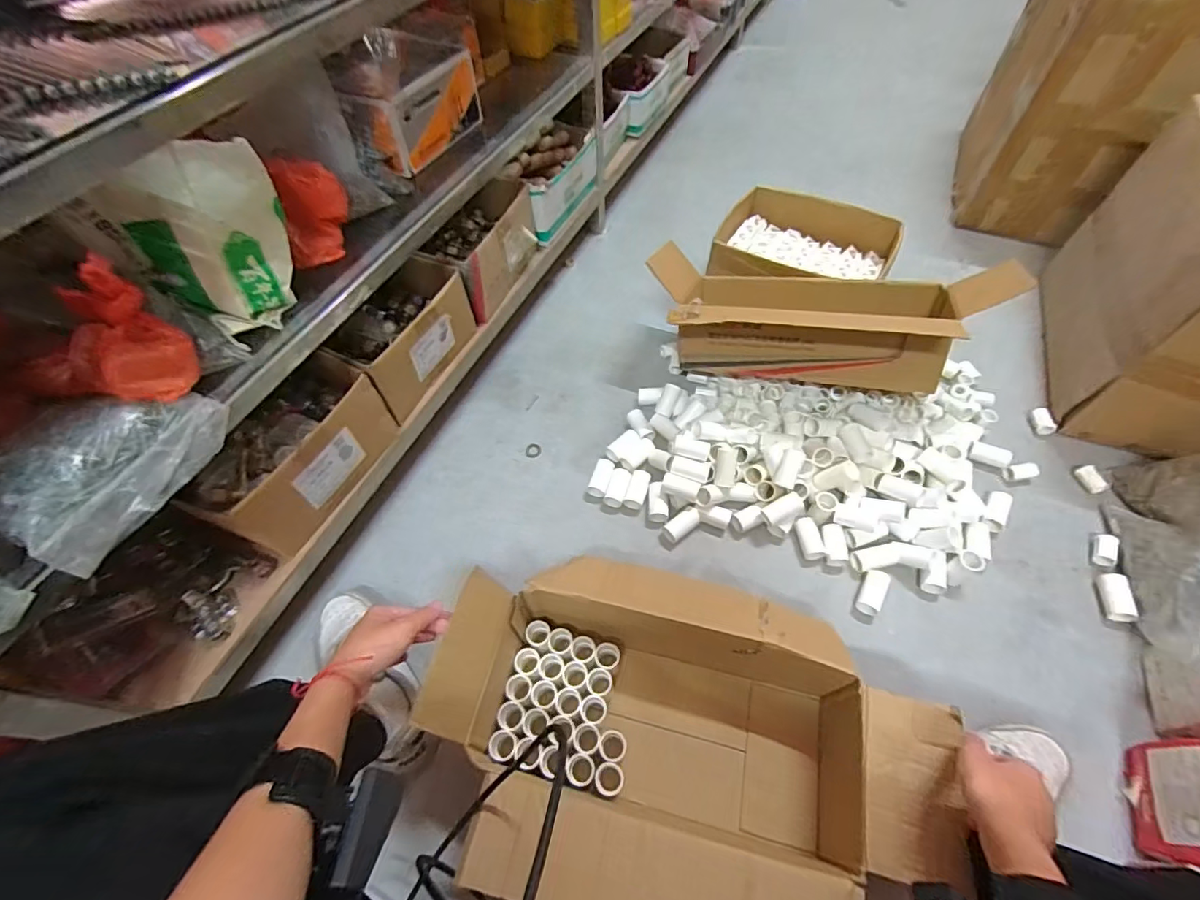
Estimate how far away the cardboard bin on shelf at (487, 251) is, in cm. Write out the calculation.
Endpoints: (517, 181), (479, 324)
True span ~ 25.9 cm
Apparent span = sqrt((517 - 479)**2 + (324 - 181)**2) = 148 px
Focal length ~ 510 px
Depth = focal length * true span / apparent span = 510 * 25.9 / 148 = 89.2 cm
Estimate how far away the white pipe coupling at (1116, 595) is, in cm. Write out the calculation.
Endpoints: (1109, 573), (1126, 623)
True span ~ 7.4 cm
Apparent span = sqrt((1126 - 1109)**2 + (623 - 573)**2) = 53 px
Depth = focal length * true span / apparent span = 510 * 7.4 / 53 = 71.2 cm
